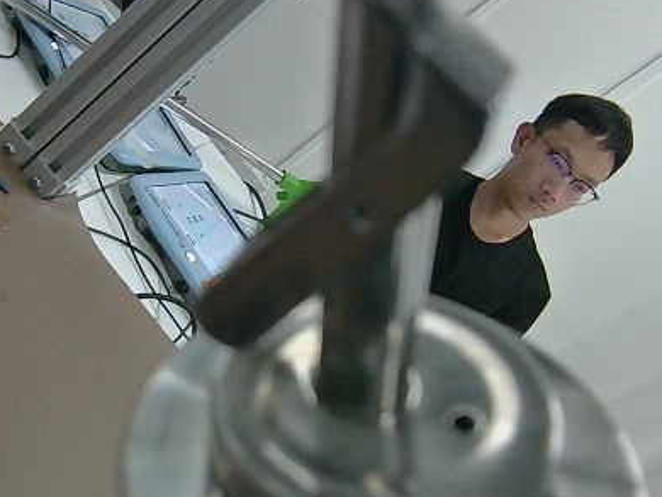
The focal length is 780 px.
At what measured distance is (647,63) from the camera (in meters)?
2.366

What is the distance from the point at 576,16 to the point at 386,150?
2.439 meters

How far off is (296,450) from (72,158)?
0.501 meters

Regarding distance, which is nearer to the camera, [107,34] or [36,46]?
[107,34]

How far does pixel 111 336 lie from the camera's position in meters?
0.574

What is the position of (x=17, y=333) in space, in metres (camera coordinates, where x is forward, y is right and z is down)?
(0.493, -0.203, 0.055)

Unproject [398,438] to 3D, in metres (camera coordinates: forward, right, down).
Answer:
(0.133, 0.011, 0.032)

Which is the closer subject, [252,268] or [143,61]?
[252,268]

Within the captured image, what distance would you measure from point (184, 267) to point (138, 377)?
1.091 ft

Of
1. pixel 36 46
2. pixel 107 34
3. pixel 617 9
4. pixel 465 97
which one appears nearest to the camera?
pixel 465 97

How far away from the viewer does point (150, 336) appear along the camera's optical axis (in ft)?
2.028

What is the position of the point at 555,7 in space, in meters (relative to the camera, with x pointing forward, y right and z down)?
(2.361, 0.648, -0.700)

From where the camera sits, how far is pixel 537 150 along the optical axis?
1.608m

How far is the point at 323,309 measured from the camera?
13.4 cm

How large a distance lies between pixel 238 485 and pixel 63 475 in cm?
36.9

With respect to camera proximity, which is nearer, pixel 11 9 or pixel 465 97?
pixel 465 97

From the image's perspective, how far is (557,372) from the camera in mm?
151

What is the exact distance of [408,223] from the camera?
4.83 inches

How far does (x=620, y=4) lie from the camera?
2.337 metres

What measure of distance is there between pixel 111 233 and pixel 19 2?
0.319 meters

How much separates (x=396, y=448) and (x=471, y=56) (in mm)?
63

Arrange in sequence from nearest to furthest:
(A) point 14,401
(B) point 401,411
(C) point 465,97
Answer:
(C) point 465,97 → (B) point 401,411 → (A) point 14,401

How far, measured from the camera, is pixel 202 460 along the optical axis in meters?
0.138
